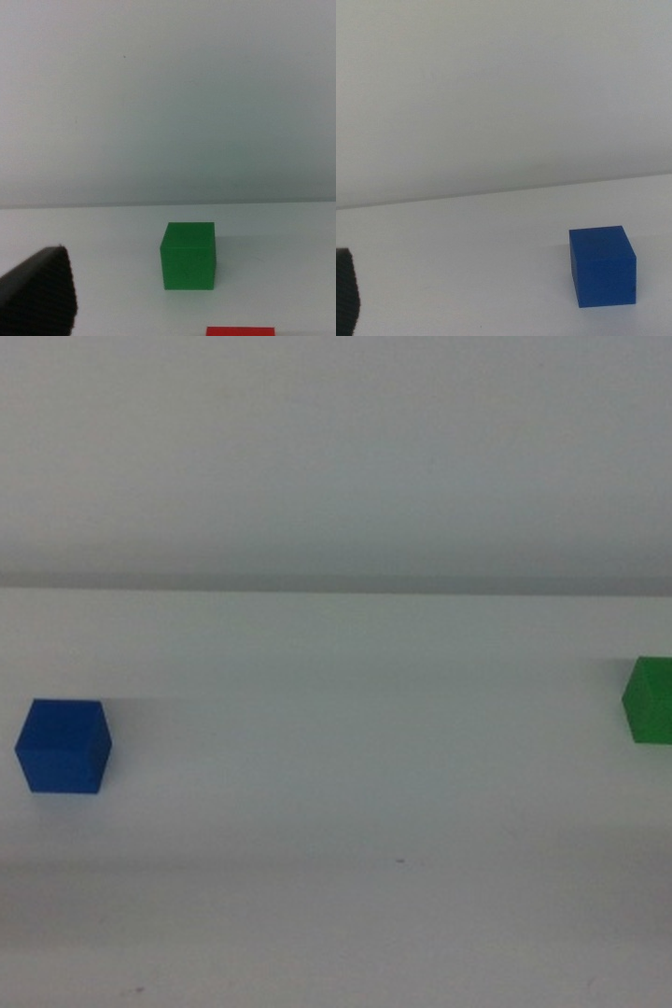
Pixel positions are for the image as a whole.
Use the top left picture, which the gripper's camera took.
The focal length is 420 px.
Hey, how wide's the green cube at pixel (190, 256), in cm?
5.5 cm
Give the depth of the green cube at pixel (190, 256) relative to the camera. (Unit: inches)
16.3 in
